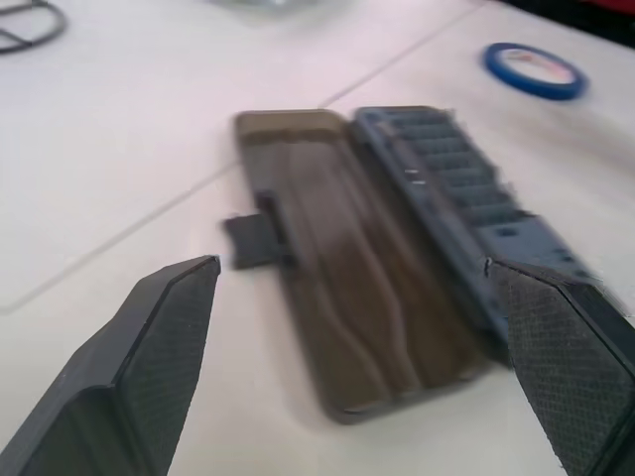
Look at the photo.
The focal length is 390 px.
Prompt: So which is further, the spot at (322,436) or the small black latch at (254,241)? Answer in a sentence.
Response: When the spot at (322,436) and the small black latch at (254,241) are compared by camera distance, the farther is the small black latch at (254,241).

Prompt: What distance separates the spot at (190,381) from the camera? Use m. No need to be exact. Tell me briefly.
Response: The depth of the spot at (190,381) is 0.08m.

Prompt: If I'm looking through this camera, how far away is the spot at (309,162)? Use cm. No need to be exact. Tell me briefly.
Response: The spot at (309,162) sits 26cm from the camera.

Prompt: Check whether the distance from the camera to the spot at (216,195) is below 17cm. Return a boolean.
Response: false

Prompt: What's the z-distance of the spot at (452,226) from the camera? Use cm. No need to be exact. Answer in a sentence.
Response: The z-distance from the camera to the spot at (452,226) is 21cm.

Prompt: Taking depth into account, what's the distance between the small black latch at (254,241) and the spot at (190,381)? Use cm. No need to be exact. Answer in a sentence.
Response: The direct distance between the small black latch at (254,241) and the spot at (190,381) works out to 13cm.

